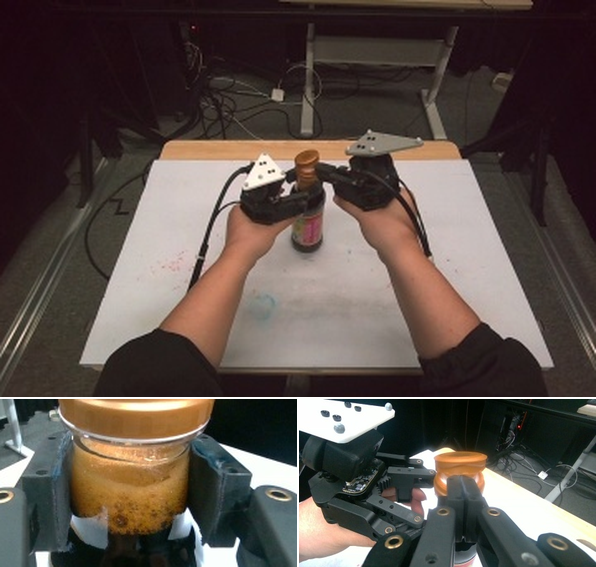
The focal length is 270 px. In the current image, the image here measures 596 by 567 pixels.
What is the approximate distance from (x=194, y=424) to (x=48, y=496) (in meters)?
0.048

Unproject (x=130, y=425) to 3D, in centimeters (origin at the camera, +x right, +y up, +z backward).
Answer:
(-0.5, 1.6, -7.3)

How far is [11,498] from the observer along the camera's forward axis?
0.072m

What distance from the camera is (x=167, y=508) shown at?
3.64 inches

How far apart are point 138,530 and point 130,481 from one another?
18 mm

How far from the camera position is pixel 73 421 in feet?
0.252

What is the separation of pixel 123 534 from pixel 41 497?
0.030m

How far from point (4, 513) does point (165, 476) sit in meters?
0.048

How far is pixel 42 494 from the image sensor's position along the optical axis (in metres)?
0.077

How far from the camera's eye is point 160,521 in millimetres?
92

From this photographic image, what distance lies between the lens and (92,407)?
70 mm

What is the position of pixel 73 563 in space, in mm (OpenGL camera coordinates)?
(-28, -30, -97)

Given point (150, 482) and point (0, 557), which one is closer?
point (0, 557)

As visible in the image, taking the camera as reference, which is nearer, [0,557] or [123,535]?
[0,557]

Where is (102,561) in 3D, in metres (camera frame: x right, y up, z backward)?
(-0.016, -0.027, -0.094)

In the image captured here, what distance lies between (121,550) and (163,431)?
0.140 feet

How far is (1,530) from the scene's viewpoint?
2.40 inches

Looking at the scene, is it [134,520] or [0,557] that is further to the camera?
[134,520]

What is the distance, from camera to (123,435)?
74 millimetres

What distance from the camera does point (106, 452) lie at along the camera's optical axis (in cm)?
7.9

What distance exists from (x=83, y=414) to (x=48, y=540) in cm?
4.2
